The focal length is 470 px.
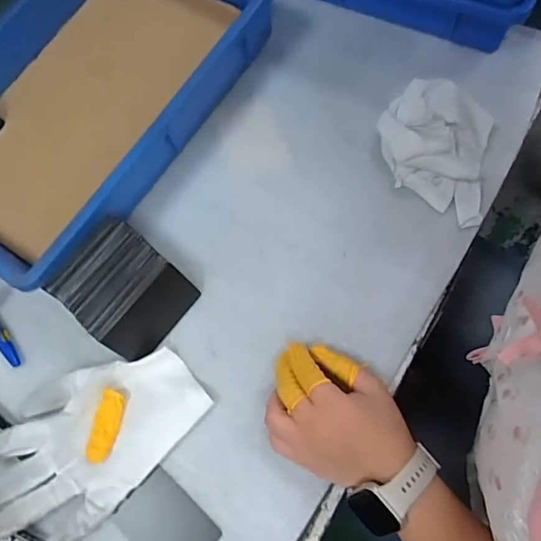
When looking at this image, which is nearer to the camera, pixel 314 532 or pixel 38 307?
pixel 314 532

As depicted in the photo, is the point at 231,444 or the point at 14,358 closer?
the point at 231,444

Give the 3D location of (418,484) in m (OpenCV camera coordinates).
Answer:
(0.105, 0.152, 0.332)

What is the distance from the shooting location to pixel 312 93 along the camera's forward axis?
1.599 feet

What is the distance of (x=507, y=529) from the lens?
0.757ft

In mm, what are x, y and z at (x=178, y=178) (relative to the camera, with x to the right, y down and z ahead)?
(-90, -90, 459)

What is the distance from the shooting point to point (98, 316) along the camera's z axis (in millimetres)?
382

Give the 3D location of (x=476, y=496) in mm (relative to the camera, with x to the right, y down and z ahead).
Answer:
(192, 210, 433)

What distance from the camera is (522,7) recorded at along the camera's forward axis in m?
0.412

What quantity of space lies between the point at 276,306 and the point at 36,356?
0.222 meters

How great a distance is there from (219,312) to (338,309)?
0.349ft

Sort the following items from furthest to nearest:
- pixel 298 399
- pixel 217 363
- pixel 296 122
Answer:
pixel 296 122
pixel 217 363
pixel 298 399

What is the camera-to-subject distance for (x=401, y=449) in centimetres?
34.2

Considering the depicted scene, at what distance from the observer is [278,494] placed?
36.7cm

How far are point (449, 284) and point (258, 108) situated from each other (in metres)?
0.254

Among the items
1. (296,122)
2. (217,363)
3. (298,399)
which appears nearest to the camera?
(298,399)

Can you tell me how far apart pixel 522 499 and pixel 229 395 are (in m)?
0.233

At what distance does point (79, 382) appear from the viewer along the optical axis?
1.313ft

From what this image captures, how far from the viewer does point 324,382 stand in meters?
0.347

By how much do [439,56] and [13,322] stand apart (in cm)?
49.2

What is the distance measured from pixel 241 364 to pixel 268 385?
3.0cm

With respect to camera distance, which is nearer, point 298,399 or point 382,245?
point 298,399

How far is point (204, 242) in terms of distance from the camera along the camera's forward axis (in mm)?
441
